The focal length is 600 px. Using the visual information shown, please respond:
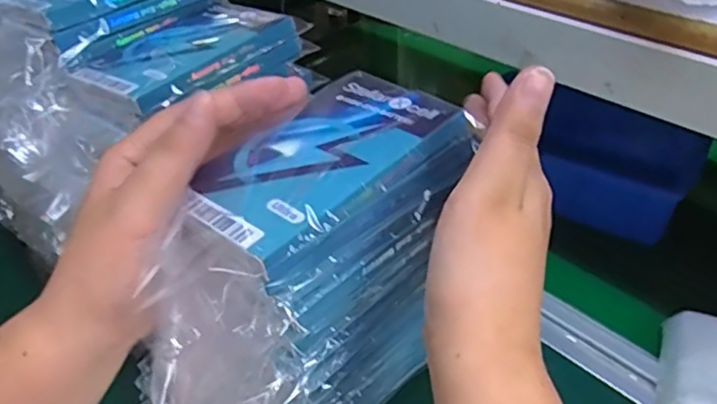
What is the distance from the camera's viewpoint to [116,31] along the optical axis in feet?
1.32

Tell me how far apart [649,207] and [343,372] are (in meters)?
0.30

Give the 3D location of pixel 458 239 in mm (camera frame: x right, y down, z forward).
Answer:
(39, 15, 233)

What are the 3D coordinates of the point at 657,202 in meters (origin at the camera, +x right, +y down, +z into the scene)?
(0.234, 0.000, 0.468)

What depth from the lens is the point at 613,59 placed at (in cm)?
32.7

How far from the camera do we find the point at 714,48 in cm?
29.1

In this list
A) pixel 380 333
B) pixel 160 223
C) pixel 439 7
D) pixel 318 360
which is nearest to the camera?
pixel 160 223

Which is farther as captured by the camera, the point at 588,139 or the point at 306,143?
the point at 588,139

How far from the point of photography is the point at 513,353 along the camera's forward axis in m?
0.21

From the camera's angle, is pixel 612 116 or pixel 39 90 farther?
pixel 612 116

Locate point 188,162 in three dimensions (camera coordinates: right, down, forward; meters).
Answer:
(-0.071, -0.016, 0.248)

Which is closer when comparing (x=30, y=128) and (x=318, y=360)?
(x=318, y=360)

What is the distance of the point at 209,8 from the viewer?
44.9 centimetres

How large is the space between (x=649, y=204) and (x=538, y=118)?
28.0 cm

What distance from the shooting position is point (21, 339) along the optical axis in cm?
25.1

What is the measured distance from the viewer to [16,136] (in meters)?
0.37

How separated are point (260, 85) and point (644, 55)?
20.2cm

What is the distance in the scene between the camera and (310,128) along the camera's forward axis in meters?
0.30

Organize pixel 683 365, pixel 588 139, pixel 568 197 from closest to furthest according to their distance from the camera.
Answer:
pixel 683 365
pixel 568 197
pixel 588 139

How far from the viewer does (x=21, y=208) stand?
18.19 inches

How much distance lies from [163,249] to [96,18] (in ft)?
0.71

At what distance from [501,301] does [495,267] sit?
1.3 cm

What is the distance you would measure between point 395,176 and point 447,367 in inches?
3.51
